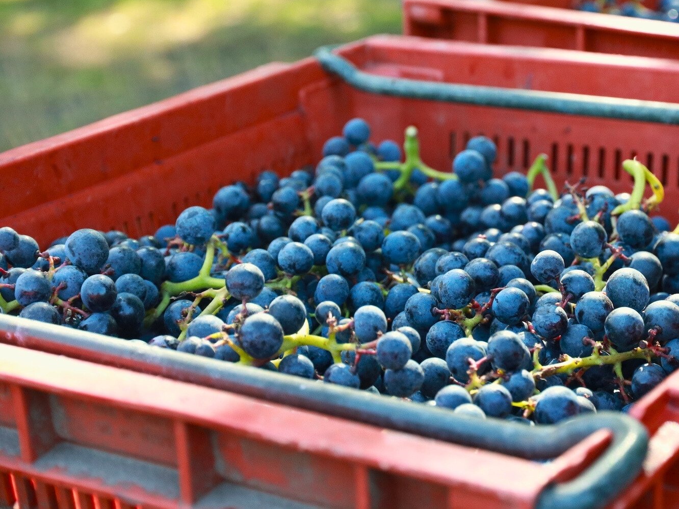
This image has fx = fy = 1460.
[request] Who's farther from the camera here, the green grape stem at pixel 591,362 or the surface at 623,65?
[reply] surface at 623,65
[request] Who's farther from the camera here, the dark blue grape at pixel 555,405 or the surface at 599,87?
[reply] surface at 599,87
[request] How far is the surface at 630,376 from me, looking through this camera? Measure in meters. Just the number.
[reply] 0.505
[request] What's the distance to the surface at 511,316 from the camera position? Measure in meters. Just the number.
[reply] 0.505
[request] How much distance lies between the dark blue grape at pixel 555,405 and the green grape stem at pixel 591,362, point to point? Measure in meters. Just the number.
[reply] 0.037
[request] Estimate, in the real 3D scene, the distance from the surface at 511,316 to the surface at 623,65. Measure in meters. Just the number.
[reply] 0.212
